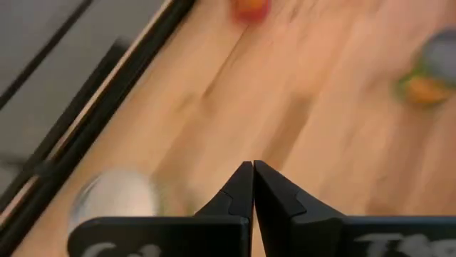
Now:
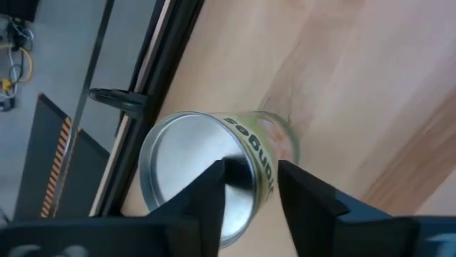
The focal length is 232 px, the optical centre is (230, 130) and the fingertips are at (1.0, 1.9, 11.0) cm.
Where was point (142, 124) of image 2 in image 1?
[50, 186]
